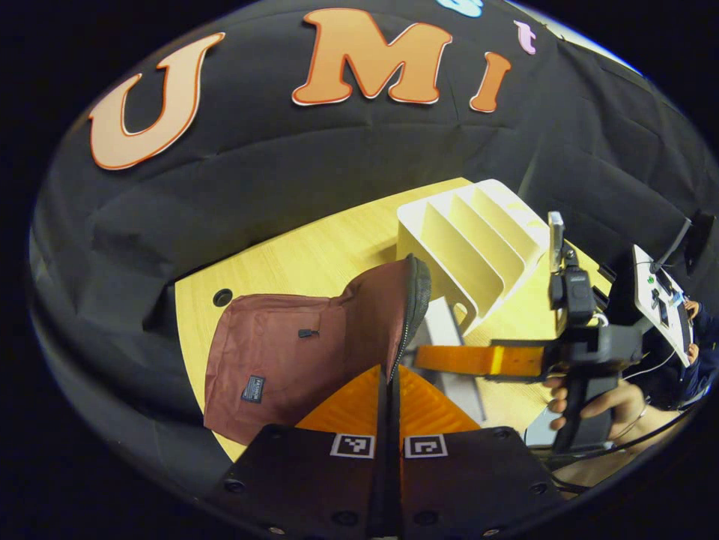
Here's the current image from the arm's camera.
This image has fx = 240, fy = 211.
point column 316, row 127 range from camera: 43 centimetres
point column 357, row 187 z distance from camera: 66 centimetres
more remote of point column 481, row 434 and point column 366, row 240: point column 366, row 240
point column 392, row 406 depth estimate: 9 centimetres
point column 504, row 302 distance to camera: 49 centimetres
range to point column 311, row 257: 62 centimetres
